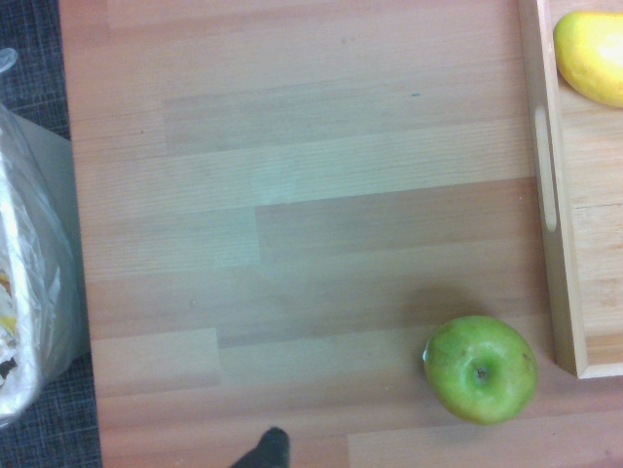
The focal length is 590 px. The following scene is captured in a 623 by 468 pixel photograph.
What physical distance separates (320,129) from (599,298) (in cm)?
23.9

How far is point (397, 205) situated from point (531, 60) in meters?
0.140

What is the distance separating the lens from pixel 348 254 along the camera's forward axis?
445 mm

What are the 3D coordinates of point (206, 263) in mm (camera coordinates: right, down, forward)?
(-79, 22, 447)

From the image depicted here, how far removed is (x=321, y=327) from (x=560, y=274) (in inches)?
6.81

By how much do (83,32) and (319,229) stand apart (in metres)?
0.236

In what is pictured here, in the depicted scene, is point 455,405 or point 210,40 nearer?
point 455,405

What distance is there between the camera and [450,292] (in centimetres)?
44.1

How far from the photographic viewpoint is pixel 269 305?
44.5 cm

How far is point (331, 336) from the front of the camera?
1.454 feet

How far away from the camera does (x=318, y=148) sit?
0.448 metres

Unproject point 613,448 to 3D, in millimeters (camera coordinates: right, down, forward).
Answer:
(221, 156, 435)

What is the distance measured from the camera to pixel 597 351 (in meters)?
0.431

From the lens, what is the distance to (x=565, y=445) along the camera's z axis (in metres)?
0.436

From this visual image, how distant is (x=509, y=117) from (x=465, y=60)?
0.177 ft

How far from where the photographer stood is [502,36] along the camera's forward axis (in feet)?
1.474

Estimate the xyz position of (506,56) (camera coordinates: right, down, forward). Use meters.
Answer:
(0.147, -0.135, 0.448)

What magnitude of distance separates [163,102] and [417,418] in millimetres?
305

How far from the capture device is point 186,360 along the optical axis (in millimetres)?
445
